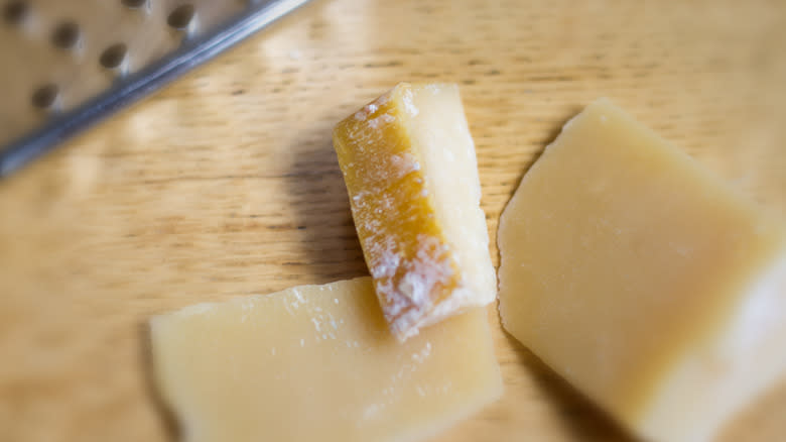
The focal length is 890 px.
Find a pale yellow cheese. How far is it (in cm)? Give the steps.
Pixel: (418, 204)
Opposite edges: (398, 85), (436, 321)
Size in pixels = sqrt((436 - 398)^2 + (321 - 85)^2) = 239 px
True size: about 5.0 cm
Depth = focal length * true size / size in pixels = 890 * 5.0 / 239 = 18.6 cm
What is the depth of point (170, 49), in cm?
20.4
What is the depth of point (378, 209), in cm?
18.6
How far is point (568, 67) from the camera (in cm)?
22.0
